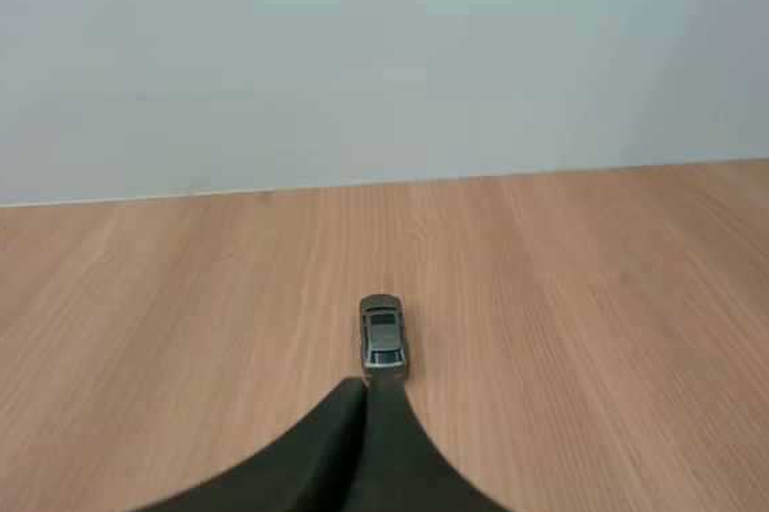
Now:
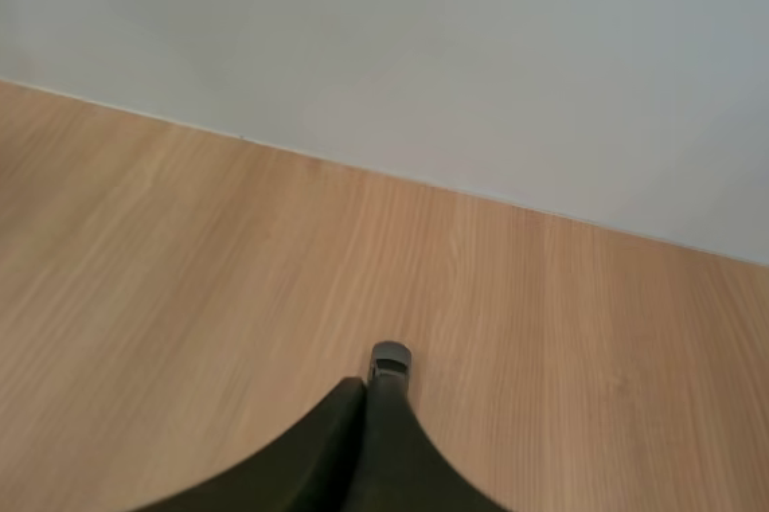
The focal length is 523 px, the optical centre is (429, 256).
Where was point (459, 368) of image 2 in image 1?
[454, 305]
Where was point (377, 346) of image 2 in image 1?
[363, 300]
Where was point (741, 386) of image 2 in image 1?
[739, 248]
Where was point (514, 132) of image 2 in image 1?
[435, 91]
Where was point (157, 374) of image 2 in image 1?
[140, 388]
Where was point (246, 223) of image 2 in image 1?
[207, 252]
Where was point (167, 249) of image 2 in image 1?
[131, 290]
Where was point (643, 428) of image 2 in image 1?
[657, 302]
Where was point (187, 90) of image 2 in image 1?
[122, 155]
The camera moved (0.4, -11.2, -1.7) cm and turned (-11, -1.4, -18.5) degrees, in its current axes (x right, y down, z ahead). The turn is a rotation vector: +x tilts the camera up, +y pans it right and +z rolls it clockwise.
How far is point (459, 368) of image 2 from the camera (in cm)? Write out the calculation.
Same point in image 1: (454, 305)
Lens distortion: small
Without the rotation = (454, 305) rotated by (11, 1.4, 18.5) degrees = (466, 213)
Disparity in y = 213 - 368 = -155 px
Pixels from centre = 213 - 256 = -43 px
Depth = (focal length * move down - pixels from centre * move ahead) / disparity = (523 * (-11.2) - (-43) * (-1.7)) / (-155) = (-5857.6 - 73.1) / (-155) = -5930.7 / (-155) = 38.3 cm
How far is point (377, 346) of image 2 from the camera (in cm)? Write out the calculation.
Same point in image 1: (363, 300)
Lens distortion: small
Without the rotation = (363, 300) rotated by (11, 1.4, 18.5) degrees = (381, 180)
Disparity in y = 180 - 346 = -166 px
Pixels from centre = 180 - 256 = -76 px
Depth = (focal length * move down - pixels from centre * move ahead) / disparity = (523 * (-11.2) - (-76) * (-1.7)) / (-166) = (-5857.6 - 129.2) / (-166) = -5986.8 / (-166) = 36.1 cm
